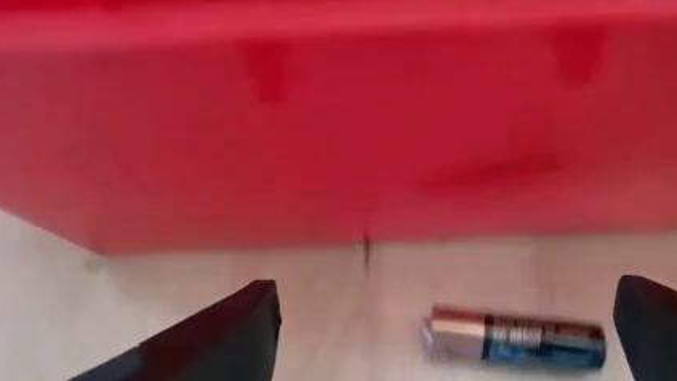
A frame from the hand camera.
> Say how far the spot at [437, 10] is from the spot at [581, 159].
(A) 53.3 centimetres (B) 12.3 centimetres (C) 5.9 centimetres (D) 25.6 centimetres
(C) 5.9 centimetres
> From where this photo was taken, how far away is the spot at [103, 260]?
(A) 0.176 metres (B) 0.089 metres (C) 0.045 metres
(A) 0.176 metres
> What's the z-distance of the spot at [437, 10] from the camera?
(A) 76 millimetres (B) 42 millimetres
(A) 76 millimetres
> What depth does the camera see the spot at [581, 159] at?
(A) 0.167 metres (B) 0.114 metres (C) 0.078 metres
(B) 0.114 metres
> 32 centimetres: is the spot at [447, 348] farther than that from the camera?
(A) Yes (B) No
(B) No
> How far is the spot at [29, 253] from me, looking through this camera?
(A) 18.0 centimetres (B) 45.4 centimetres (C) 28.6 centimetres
(A) 18.0 centimetres
